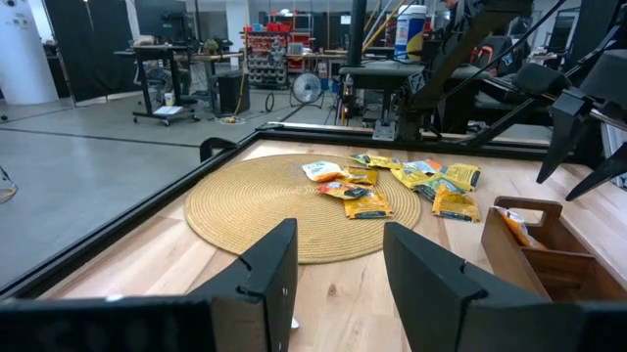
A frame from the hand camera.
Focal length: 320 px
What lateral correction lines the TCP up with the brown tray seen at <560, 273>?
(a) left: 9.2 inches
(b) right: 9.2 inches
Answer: (b) right: 9.2 inches
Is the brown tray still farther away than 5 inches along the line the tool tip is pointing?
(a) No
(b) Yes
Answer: (b) Yes
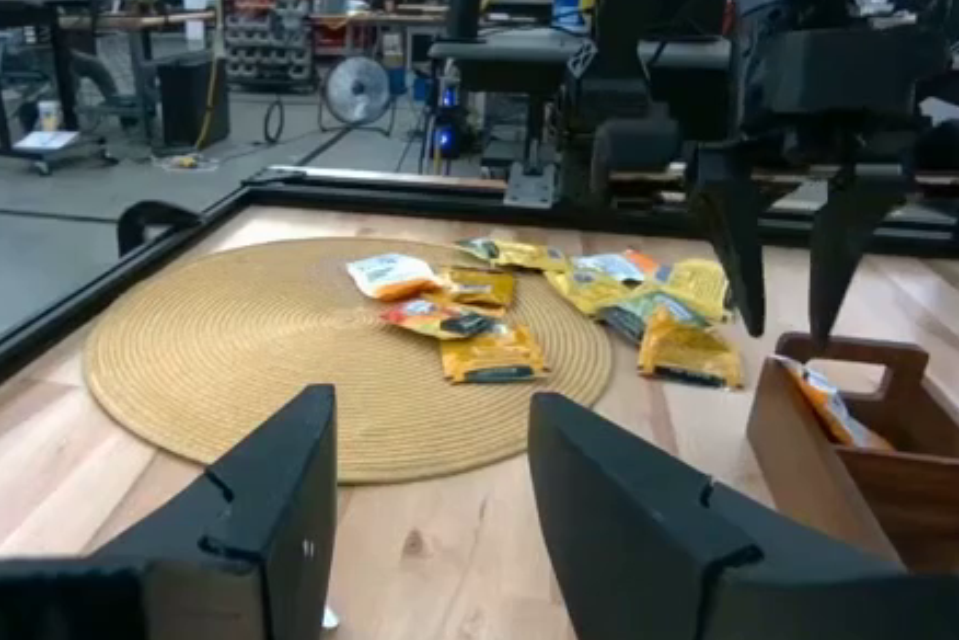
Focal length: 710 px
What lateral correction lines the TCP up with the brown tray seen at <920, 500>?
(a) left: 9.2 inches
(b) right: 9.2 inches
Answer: (b) right: 9.2 inches
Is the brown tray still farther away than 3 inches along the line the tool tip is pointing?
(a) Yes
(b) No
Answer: (a) Yes
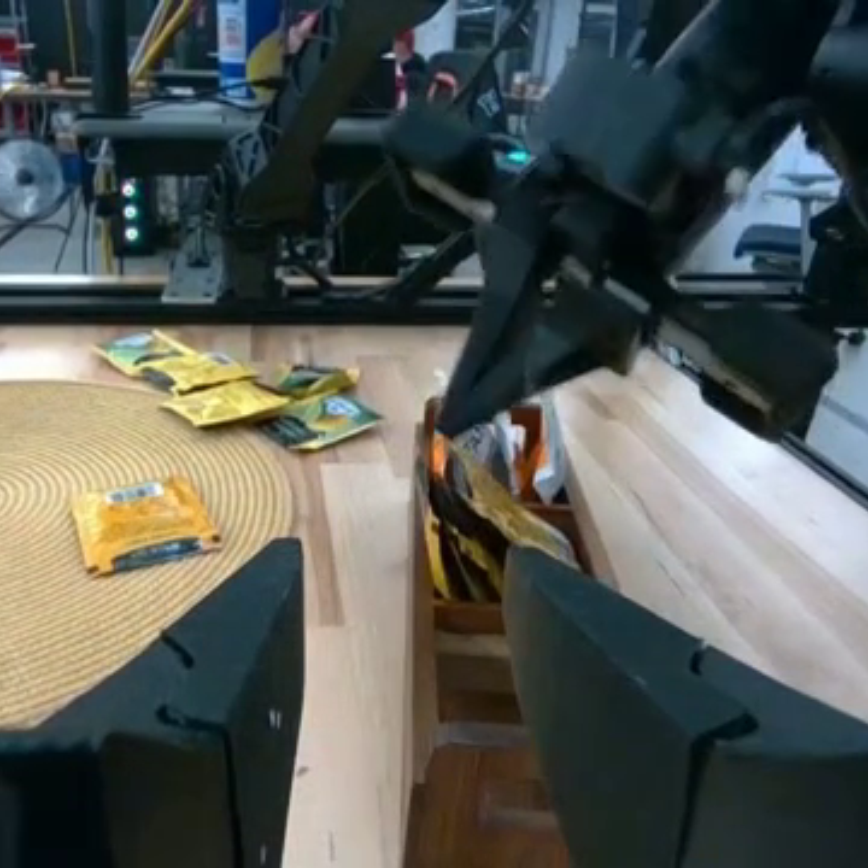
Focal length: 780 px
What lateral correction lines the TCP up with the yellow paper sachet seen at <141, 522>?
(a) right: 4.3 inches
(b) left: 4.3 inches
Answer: (b) left: 4.3 inches
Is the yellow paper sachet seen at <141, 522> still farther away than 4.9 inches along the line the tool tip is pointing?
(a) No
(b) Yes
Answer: (b) Yes
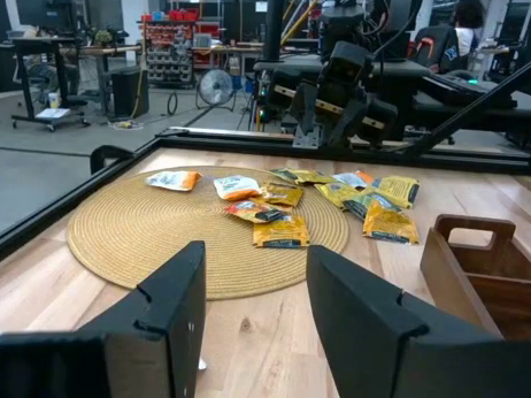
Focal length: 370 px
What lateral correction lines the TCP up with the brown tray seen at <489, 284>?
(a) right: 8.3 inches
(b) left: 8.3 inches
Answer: (a) right: 8.3 inches
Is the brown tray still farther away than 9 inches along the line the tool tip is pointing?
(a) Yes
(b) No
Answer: (b) No
